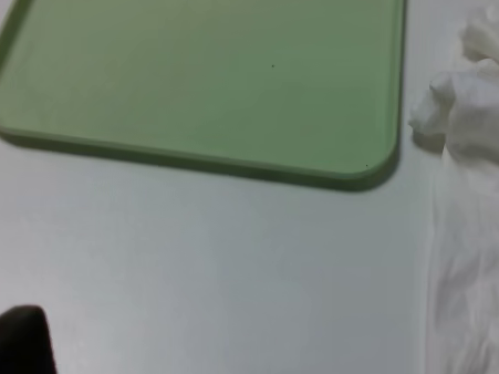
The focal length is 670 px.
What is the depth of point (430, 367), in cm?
36.1
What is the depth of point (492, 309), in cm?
38.2
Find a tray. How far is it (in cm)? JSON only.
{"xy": [235, 39], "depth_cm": 46.7}
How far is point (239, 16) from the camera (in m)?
0.479
